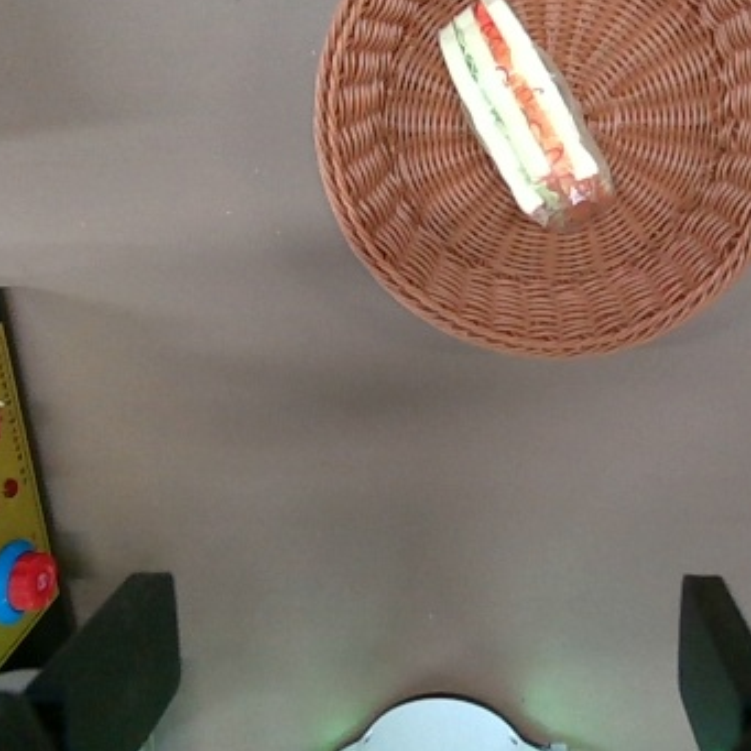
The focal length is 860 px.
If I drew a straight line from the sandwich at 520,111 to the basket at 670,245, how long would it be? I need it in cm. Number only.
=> 16.0
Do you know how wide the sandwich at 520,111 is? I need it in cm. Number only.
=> 5.3
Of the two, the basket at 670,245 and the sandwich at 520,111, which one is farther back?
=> basket
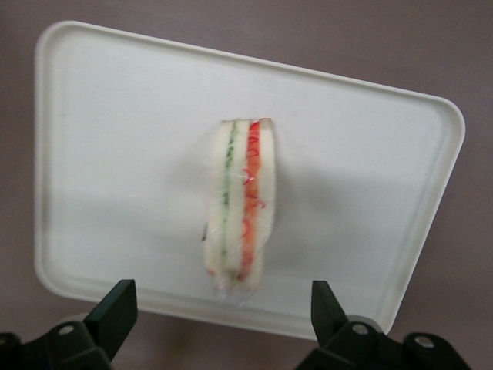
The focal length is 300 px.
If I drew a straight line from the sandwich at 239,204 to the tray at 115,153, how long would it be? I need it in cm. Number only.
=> 14.4
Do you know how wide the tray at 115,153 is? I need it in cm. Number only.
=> 27.5
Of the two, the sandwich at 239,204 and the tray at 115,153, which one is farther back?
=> tray
